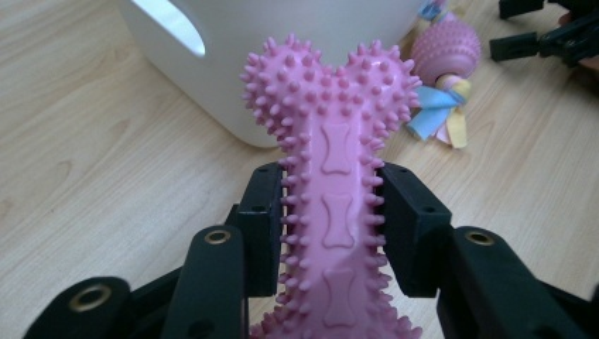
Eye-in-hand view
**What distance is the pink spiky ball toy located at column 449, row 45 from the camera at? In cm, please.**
25.0 cm

